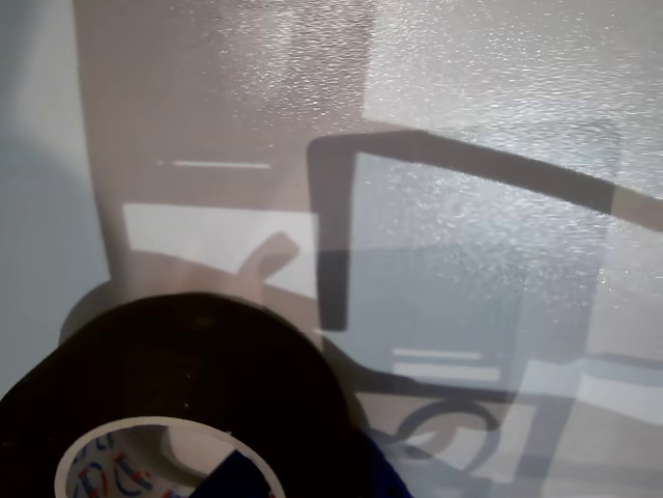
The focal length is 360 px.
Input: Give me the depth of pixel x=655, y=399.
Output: 5.9cm
